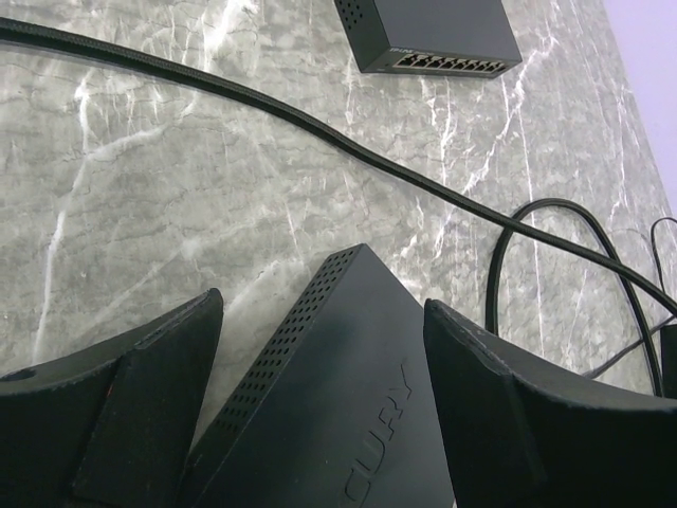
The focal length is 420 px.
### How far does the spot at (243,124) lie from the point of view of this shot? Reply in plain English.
It's roughly 17.9 centimetres from the lens.

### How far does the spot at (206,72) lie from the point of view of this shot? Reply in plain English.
It's roughly 17.4 centimetres from the lens.

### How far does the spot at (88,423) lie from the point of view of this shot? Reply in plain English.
It's roughly 7.2 centimetres from the lens.

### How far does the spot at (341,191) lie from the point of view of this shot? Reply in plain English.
It's roughly 20.5 centimetres from the lens.

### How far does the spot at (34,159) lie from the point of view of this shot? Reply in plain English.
It's roughly 12.9 centimetres from the lens.

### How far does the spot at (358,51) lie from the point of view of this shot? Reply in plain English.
It's roughly 23.1 centimetres from the lens.

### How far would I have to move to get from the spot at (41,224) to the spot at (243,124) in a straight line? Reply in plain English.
Just about 8.7 centimetres.

